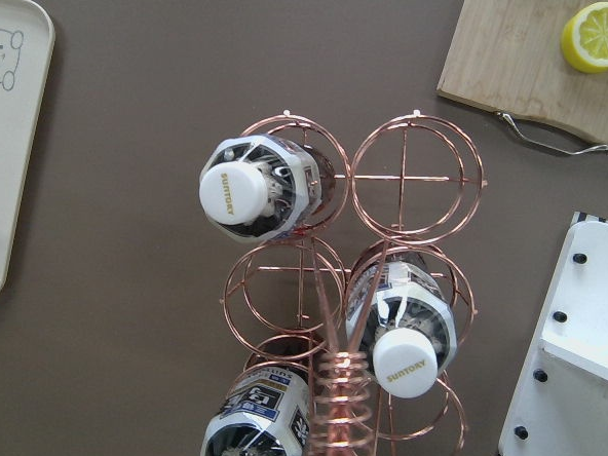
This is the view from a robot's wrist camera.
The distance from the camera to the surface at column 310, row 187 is 29.2 cm.
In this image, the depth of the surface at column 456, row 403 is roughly 46.4 cm.
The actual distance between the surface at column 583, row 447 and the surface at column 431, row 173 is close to 29.3 cm.
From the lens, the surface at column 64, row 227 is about 48.7 cm away.
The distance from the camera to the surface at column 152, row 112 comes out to 48.5 cm.
